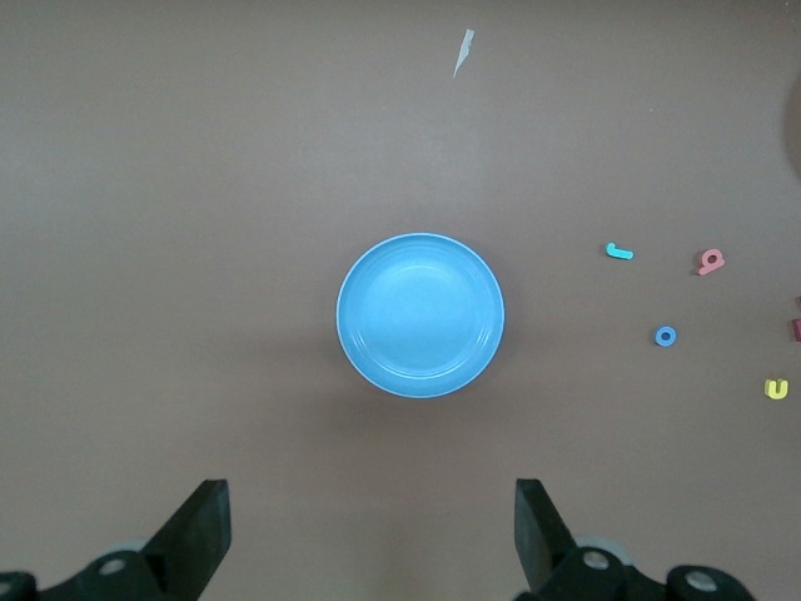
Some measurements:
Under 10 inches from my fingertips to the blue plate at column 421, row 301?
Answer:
no
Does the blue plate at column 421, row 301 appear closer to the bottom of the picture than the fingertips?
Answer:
no
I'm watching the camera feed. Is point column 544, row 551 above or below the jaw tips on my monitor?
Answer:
below
